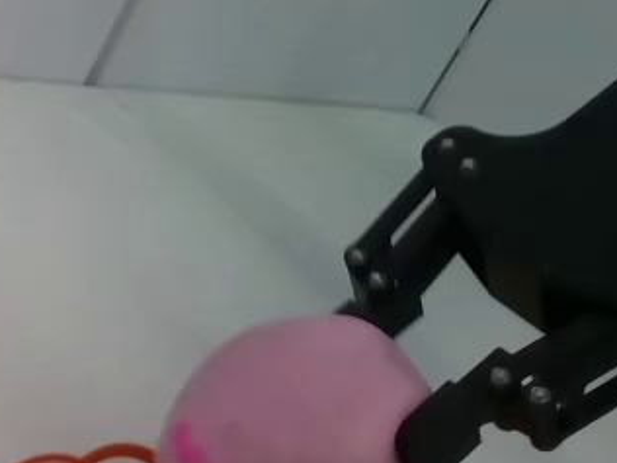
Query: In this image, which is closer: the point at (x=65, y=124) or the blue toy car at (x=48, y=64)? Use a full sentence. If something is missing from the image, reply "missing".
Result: missing
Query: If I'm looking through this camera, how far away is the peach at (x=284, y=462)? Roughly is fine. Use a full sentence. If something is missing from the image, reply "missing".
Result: From the look of it, the peach at (x=284, y=462) is 10 inches from the camera.
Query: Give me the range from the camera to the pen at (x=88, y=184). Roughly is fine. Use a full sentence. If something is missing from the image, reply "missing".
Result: missing
